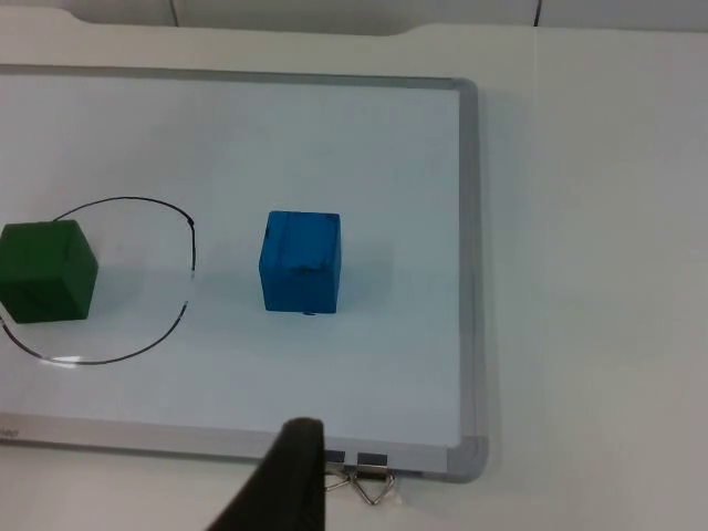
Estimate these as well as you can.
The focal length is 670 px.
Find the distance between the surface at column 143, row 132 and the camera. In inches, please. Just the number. 23.4
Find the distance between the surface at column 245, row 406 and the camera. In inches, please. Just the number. 16.4
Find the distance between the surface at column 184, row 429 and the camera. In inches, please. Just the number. 16.1
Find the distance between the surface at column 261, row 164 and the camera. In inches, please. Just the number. 22.1
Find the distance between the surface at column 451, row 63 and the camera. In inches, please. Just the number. 25.7
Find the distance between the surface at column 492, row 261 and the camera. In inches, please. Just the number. 19.4
